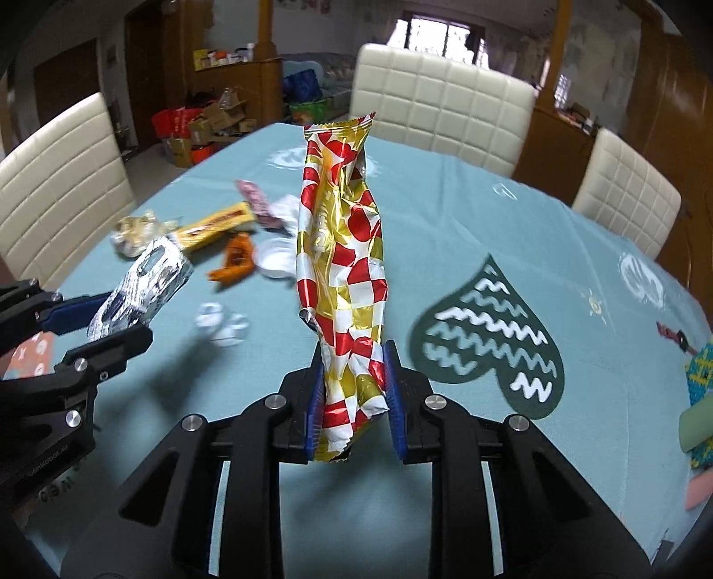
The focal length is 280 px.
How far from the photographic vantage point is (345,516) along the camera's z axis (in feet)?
0.38

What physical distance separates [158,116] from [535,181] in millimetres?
3157

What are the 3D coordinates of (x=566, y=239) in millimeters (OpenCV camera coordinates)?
(318, -71, 322)

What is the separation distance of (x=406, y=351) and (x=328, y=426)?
0.11 meters

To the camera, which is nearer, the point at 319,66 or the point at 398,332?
the point at 398,332

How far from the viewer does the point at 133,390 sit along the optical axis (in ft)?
0.46

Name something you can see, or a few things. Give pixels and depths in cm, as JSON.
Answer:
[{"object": "foil blister pack", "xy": [142, 285], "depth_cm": 11.3}, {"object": "red-gold checkered wrapper", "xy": [343, 258], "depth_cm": 13.7}, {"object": "teal tablecloth", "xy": [445, 249], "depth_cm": 26.9}]

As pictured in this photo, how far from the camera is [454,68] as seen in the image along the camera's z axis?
1.364ft

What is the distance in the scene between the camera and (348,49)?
388.7 cm

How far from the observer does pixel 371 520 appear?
0.11 meters

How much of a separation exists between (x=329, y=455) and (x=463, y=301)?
17.7 cm

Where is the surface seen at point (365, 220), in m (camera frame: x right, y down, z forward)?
(0.005, -0.036, 0.150)

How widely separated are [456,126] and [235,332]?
575 mm

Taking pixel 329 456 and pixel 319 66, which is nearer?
pixel 329 456

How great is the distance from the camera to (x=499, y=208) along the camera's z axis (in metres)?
0.34

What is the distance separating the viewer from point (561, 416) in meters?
0.16

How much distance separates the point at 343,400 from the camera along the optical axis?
0.10m

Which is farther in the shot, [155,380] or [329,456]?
[155,380]
